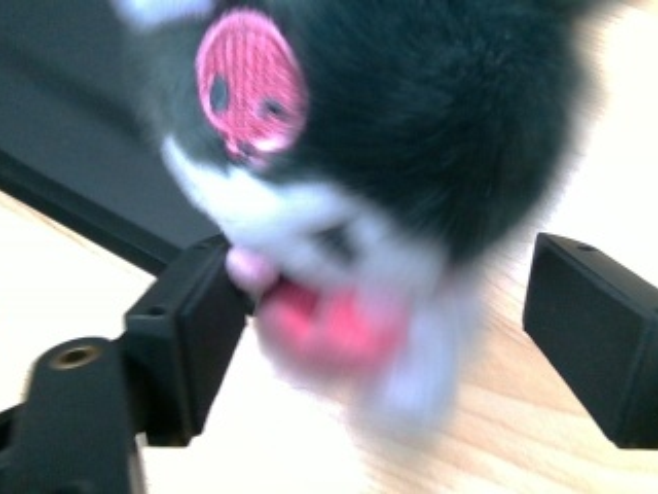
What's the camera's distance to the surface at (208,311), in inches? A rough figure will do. That's 3 inches.
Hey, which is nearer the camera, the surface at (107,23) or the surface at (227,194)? The nearer one is the surface at (227,194).
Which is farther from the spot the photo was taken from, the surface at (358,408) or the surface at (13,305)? The surface at (13,305), by depth.
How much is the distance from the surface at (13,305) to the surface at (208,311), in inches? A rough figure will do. Somewhere around 7 inches.
